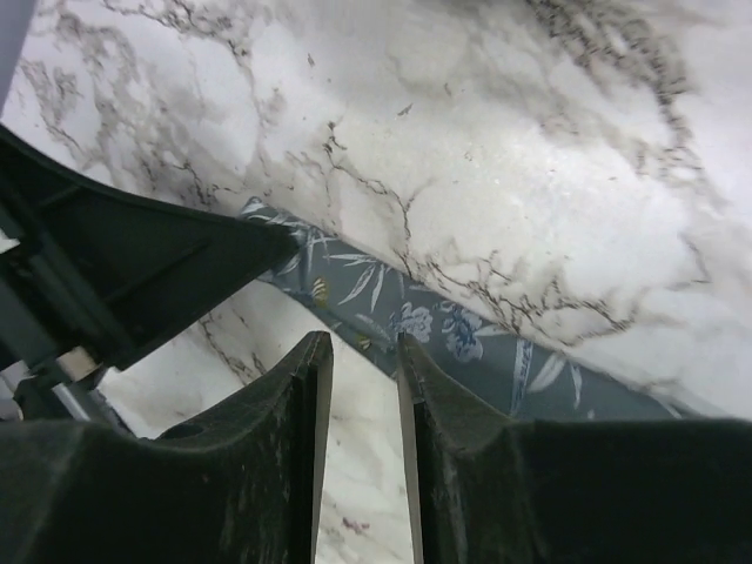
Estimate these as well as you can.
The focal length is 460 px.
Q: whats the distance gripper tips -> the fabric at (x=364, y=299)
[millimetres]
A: roughly 57 millimeters
